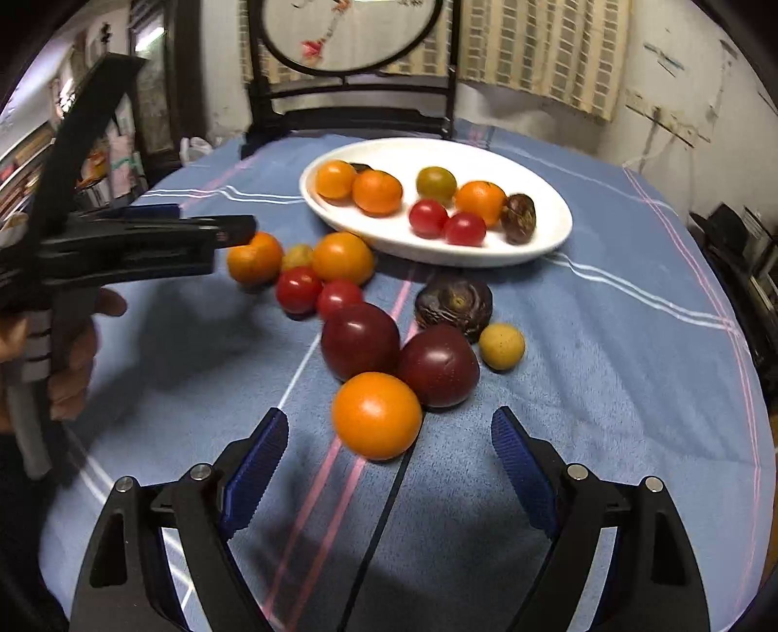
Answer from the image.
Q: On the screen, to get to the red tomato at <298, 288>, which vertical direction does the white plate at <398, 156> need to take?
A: down
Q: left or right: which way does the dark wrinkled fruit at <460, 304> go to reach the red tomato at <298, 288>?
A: left
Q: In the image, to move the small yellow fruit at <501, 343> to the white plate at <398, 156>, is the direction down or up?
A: up
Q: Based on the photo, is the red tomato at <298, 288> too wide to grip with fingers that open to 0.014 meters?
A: yes
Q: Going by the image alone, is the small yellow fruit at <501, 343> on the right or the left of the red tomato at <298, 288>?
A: right
